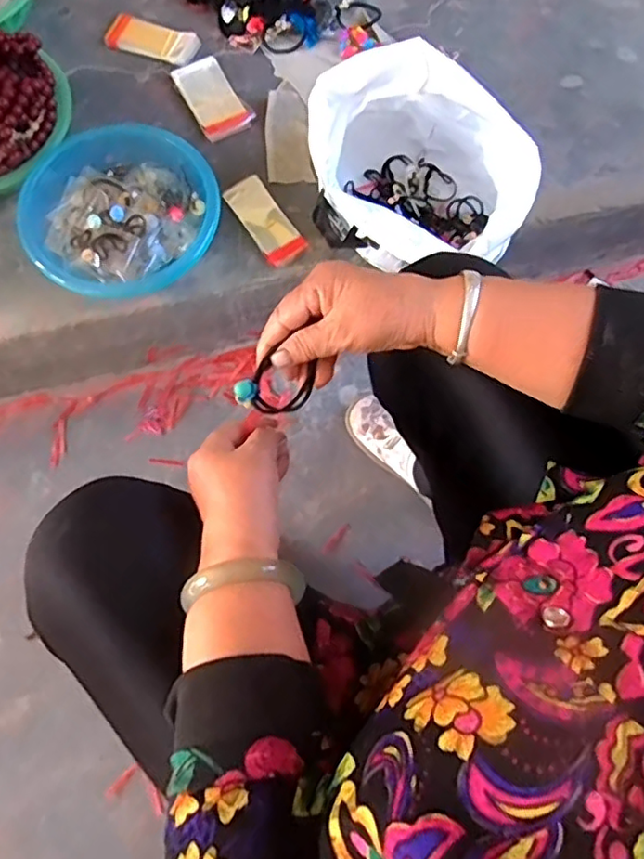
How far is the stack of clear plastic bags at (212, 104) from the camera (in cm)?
82.8
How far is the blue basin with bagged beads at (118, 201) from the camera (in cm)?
72.9
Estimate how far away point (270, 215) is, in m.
0.77
